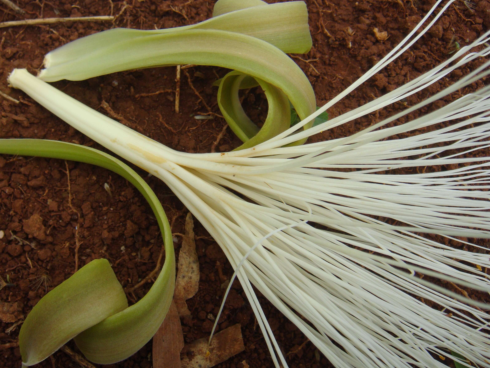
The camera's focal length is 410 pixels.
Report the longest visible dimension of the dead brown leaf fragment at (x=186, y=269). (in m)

0.032 m or so.

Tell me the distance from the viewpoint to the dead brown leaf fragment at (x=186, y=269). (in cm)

I'd estimate 12.9 cm.

